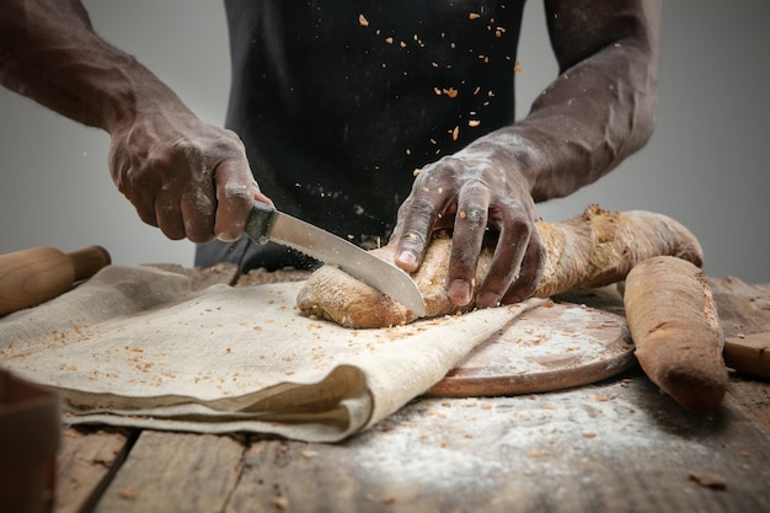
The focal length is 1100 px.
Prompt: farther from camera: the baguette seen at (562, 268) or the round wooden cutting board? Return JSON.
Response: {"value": "baguette"}

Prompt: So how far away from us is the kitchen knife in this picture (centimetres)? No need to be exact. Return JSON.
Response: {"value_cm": 87}

